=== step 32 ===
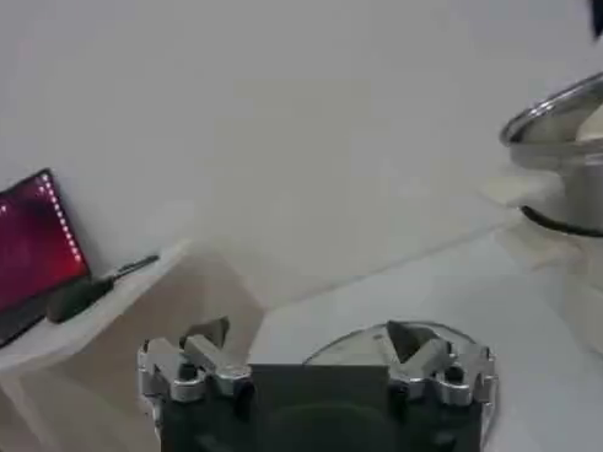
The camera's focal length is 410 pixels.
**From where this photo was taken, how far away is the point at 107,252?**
Roughly 89.0 cm

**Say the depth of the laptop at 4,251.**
Roughly 91.6 cm

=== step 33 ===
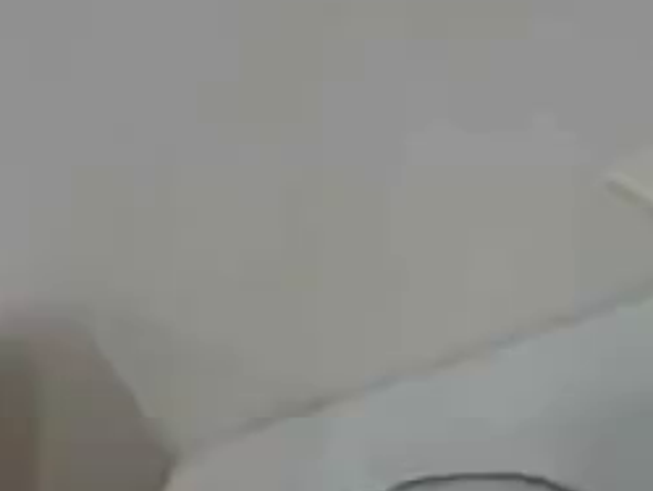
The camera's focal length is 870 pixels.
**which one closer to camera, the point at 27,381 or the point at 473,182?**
The point at 473,182

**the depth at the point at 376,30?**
Roughly 69.9 cm

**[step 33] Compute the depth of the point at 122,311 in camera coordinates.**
Roughly 78.9 cm

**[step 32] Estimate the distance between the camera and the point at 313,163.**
Roughly 74.0 cm

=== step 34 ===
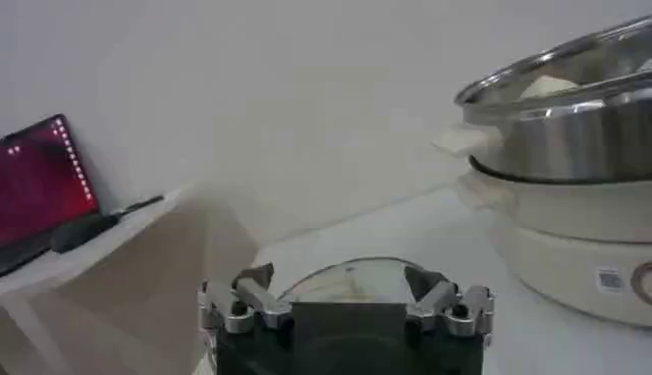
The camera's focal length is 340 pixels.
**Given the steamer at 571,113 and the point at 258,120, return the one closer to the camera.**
The steamer at 571,113

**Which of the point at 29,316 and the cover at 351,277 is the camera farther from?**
The point at 29,316

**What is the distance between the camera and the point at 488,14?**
Roughly 60.7 cm

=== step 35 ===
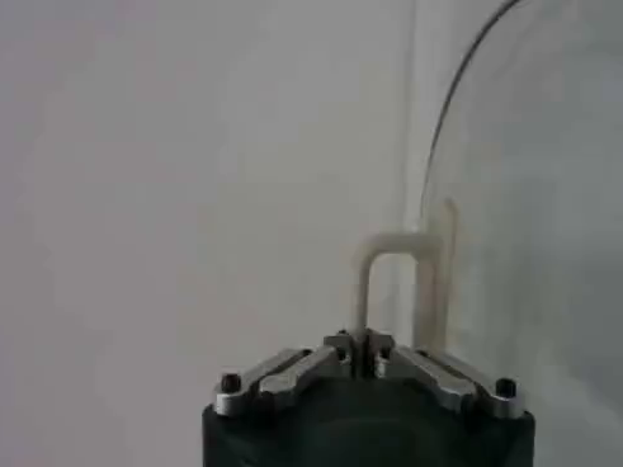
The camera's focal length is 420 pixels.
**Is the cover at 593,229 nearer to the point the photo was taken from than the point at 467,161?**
Yes

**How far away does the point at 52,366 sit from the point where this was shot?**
Roughly 62.7 cm

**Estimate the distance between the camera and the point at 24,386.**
Roughly 64.0 cm

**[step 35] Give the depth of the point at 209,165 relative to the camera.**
Roughly 54.4 cm

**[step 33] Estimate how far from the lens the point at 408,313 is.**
Roughly 74.1 cm

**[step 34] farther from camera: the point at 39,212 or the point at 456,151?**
The point at 39,212

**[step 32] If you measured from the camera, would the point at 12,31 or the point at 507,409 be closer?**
The point at 507,409

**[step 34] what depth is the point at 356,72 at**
Roughly 67.0 cm

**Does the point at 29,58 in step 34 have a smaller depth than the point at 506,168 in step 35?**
No

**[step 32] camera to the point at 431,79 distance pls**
Roughly 66.1 cm

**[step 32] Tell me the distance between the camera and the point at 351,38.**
Roughly 67.2 cm

